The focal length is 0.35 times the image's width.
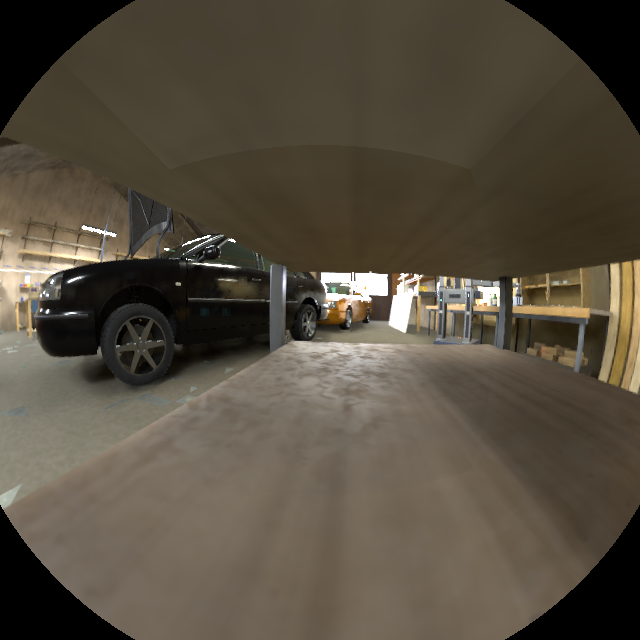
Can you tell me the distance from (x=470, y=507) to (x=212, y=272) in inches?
85.77

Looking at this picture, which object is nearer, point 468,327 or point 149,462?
point 149,462

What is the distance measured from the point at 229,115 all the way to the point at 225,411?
29.0 centimetres

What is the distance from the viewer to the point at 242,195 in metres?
0.22

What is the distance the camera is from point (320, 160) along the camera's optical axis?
15.8 centimetres

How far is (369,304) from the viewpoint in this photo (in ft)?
27.44

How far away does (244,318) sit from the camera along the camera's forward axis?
91.34 inches

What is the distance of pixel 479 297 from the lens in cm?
207.8

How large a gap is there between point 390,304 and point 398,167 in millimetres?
10459

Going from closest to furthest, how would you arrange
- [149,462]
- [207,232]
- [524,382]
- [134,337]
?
[149,462]
[524,382]
[134,337]
[207,232]

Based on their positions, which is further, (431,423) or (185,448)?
(431,423)

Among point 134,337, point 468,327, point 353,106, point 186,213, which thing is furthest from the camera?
point 468,327

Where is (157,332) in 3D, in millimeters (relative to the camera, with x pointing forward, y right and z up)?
(1470, -1316, -101)

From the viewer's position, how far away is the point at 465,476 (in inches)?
4.64

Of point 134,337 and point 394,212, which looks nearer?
point 394,212

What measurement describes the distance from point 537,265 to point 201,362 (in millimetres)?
2669

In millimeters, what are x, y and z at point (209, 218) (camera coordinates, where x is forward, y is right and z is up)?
(273, -160, 147)

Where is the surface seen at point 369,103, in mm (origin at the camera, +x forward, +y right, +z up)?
(88, 30, 132)

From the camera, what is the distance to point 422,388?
323 millimetres

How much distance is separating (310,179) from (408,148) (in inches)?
3.96

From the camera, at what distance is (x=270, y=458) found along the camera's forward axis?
0.527 feet

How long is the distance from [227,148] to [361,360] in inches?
19.23

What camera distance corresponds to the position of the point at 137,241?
2065mm
